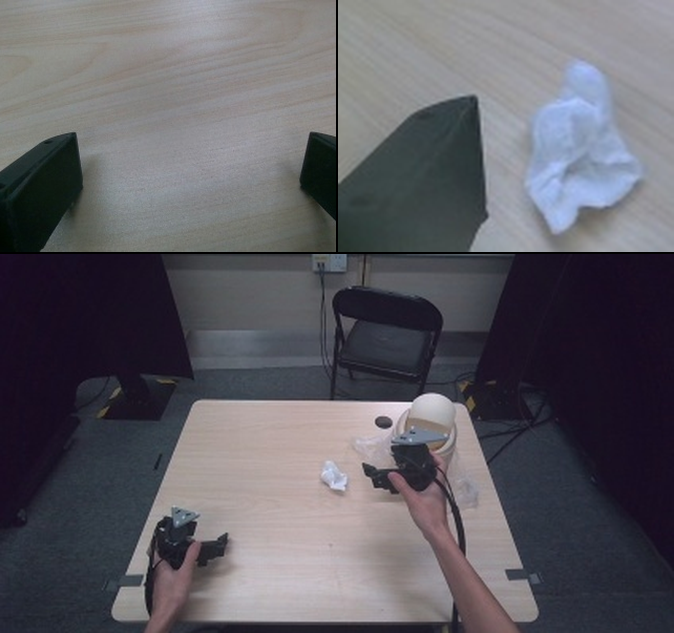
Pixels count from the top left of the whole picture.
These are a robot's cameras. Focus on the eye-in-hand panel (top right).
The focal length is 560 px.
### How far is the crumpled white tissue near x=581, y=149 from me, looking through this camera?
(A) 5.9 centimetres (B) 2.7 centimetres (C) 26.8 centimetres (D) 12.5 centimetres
C

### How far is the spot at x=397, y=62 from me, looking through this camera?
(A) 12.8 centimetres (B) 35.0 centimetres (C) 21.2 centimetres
B

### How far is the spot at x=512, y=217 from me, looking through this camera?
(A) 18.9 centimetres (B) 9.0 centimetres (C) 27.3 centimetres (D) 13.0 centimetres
C

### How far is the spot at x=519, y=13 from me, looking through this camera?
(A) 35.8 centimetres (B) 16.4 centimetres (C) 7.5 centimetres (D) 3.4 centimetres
A

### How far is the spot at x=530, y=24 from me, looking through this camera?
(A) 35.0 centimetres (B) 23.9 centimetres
A

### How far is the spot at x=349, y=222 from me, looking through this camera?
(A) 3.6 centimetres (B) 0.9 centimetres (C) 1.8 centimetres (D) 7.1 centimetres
D

